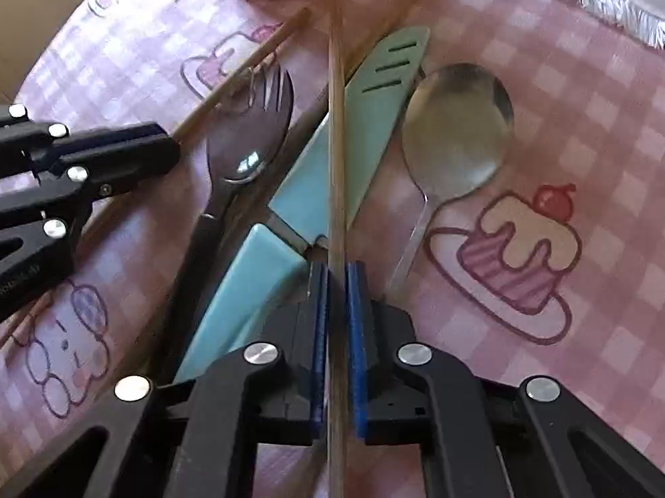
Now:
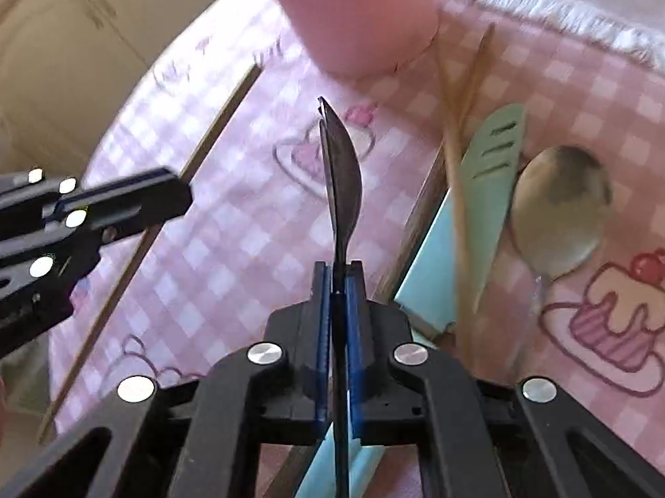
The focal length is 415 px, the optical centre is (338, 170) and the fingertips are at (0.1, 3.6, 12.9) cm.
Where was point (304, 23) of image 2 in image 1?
out of view
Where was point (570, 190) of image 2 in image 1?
[470, 113]
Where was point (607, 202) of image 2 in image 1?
[511, 128]
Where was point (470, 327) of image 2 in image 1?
[344, 243]
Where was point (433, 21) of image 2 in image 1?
out of view
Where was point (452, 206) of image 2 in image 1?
[331, 114]
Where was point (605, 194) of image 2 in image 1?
[506, 117]
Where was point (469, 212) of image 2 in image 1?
[351, 123]
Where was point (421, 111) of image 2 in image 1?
[324, 29]
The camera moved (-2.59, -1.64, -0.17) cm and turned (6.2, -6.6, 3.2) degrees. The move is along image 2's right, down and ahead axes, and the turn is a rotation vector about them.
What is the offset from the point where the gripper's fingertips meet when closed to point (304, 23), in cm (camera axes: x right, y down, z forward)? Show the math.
Match in image 1: out of view, so can't triangulate
Depth by eye ≈ 19.3 cm
Right of the camera ≈ -1.7 cm
Down from the camera ≈ -7.2 cm
From the fingertips = (right, down, depth) - fingertips = (-1.7, -7.2, 19.3) - (0.1, 3.6, 12.9) = (-1.8, -10.8, 6.4) cm
If I closed now, would that point be between the fingertips? no
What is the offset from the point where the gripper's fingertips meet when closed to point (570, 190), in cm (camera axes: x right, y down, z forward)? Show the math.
Match in image 1: (470, 113)
Lens distortion: too large to triangulate
Depth by eye ≈ 13.2 cm
Right of the camera ≈ 8.3 cm
Down from the camera ≈ 0.7 cm
From the fingertips = (right, down, depth) - fingertips = (8.3, 0.7, 13.2) - (0.1, 3.6, 12.9) = (8.2, -2.9, 0.3) cm
If I closed now, would that point be between the fingertips? no
